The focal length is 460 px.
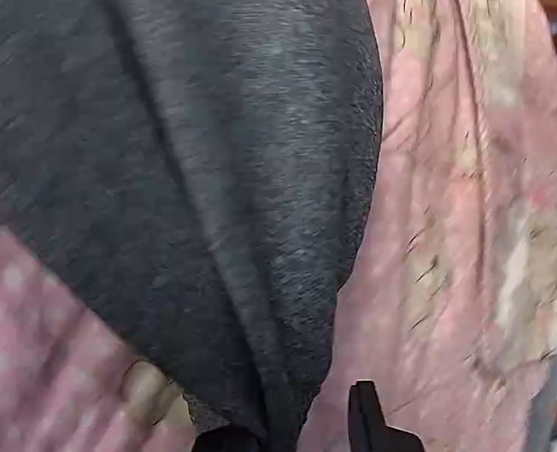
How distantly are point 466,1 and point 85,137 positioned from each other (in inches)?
9.82

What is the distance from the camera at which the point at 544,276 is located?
327 mm

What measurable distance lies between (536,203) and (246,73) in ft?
0.933

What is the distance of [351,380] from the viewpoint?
173 millimetres

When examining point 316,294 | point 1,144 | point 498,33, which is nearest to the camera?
point 1,144

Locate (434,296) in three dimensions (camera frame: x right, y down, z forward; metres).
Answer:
(0.079, 0.035, 0.218)

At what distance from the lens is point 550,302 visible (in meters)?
0.341

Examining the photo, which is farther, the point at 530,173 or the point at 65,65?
the point at 530,173

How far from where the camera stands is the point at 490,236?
261 millimetres

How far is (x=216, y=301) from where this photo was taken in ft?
0.334

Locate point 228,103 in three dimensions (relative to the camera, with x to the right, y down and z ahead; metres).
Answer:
(-0.012, -0.030, 0.108)

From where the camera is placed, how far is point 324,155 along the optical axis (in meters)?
0.120

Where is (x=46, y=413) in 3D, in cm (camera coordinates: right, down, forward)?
(-5.9, 4.4, 9.4)

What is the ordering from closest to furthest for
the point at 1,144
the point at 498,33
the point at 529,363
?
1. the point at 1,144
2. the point at 498,33
3. the point at 529,363

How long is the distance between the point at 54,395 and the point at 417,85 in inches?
7.81

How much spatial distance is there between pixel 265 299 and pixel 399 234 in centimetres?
10.6

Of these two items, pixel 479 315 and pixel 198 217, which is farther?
pixel 479 315

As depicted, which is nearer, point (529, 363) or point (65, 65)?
point (65, 65)

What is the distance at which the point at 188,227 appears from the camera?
0.102 metres

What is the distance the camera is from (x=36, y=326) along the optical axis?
95 millimetres

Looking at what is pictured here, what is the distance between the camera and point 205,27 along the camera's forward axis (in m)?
0.105

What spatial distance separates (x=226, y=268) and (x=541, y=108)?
28.9cm

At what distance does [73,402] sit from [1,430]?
0.021 metres
